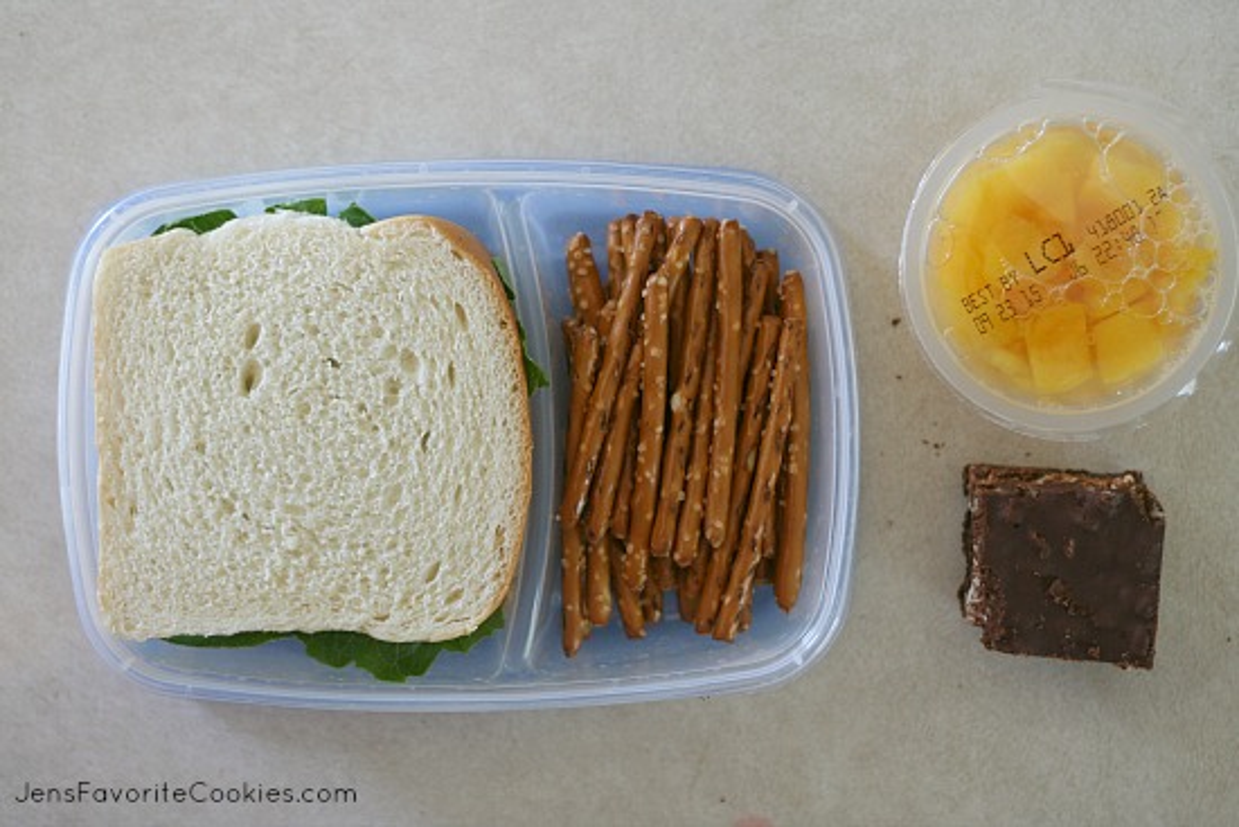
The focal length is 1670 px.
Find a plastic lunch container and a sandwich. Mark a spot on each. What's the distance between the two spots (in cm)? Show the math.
Plastic lunch container: pixel (532, 607), depth ≈ 47.0 cm
Sandwich: pixel (309, 431), depth ≈ 43.9 cm
Gap in the image plane ≈ 7.6 cm
Depth gap = 47.0 − 43.9 = 3.1 cm
Distance = √(gap in the image plane² + depth gap²) = √(7.6² + 3.1²) = 8.2 cm
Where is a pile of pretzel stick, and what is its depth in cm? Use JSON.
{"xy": [681, 429], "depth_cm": 44.6}
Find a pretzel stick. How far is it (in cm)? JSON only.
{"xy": [794, 460], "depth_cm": 45.3}
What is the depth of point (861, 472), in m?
0.474
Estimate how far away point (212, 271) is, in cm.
43.8
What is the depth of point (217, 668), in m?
0.471
